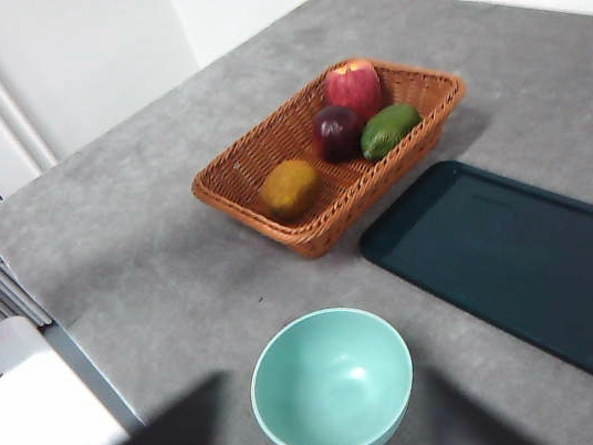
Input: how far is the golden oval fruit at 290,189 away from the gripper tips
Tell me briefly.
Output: Around 406mm, I'd say.
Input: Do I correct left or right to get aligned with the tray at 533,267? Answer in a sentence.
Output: For the tray at 533,267, it's right.
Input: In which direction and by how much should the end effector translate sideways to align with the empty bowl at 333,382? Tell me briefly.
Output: 10mm right, roughly.
